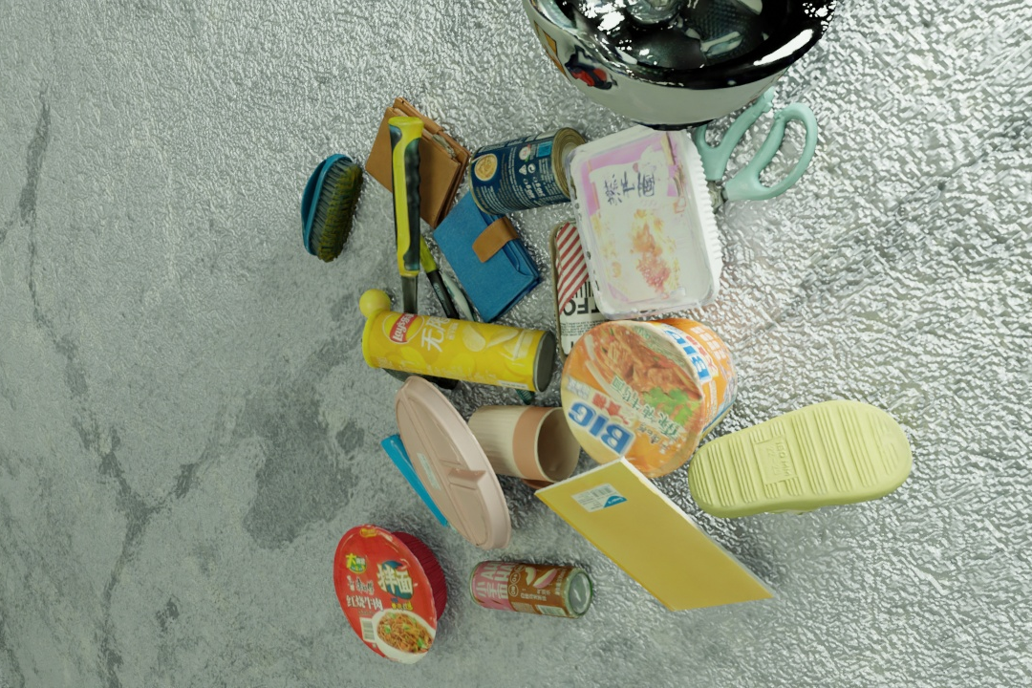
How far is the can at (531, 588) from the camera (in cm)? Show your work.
Opposite edges: (470, 581), (592, 594)
Actual size parallel to the image plane ≈ 14.5 cm
Apparent size = sqrt((592 - 470)^2 + (594 - 581)^2) = 123 px
Focal length ≈ 880 px
Distance = focal length * actual size / apparent size = 880 * 14.5 / 123 = 103.7 cm
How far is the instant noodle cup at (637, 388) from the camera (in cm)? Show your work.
Opposite edges: (560, 393), (735, 393)
Actual size parallel to the image plane ≈ 16.8 cm
Apparent size = 735 - 560 = 175 px
Distance = focal length * actual size / apparent size = 880 * 16.8 / 175 = 84.5 cm
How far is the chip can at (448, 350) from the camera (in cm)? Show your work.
Opposite edges: (362, 338), (555, 362)
Actual size parallel to the image plane ≈ 22.1 cm
Apparent size = sqrt((555 - 362)^2 + (362 - 338)^2) = 194 px
Distance = focal length * actual size / apparent size = 880 * 22.1 / 194 = 100.2 cm
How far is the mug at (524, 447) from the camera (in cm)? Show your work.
Opposite edges: (481, 446), (579, 446)
Actual size parallel to the image plane ≈ 11.2 cm
Apparent size = 579 - 481 = 98 px
Distance = focal length * actual size / apparent size = 880 * 11.2 / 98 = 100.6 cm
